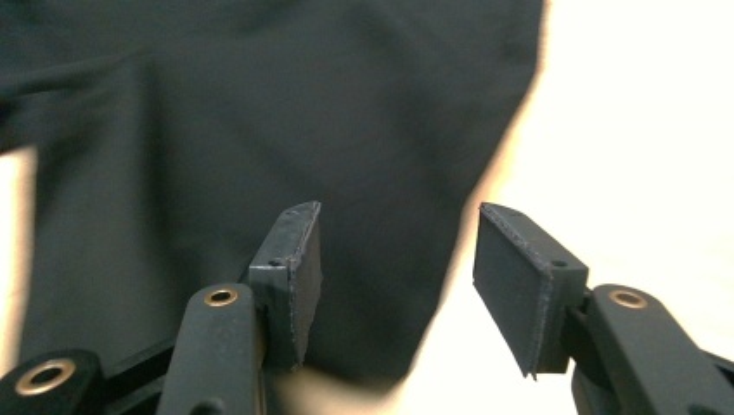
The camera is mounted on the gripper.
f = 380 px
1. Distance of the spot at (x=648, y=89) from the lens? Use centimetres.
~22.1 centimetres
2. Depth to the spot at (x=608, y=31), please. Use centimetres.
~25.2 centimetres
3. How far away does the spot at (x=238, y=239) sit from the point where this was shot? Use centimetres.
~19.8 centimetres
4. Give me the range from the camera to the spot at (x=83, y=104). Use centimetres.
~26.3 centimetres
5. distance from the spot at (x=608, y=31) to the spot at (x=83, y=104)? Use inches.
~14.4 inches
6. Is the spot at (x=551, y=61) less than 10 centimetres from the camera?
nope
